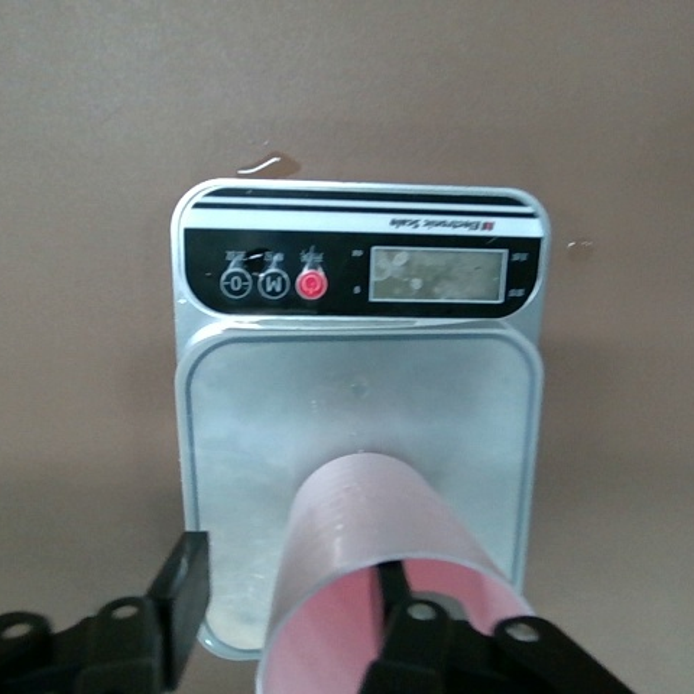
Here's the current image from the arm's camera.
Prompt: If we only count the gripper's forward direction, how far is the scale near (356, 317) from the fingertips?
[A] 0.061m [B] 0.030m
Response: A

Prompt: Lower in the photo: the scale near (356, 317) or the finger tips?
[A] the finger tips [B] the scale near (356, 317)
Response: A

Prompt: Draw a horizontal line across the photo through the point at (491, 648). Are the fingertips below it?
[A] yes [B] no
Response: B

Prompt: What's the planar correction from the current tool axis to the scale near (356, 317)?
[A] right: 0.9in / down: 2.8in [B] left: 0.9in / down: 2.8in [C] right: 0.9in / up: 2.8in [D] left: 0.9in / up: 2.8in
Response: C

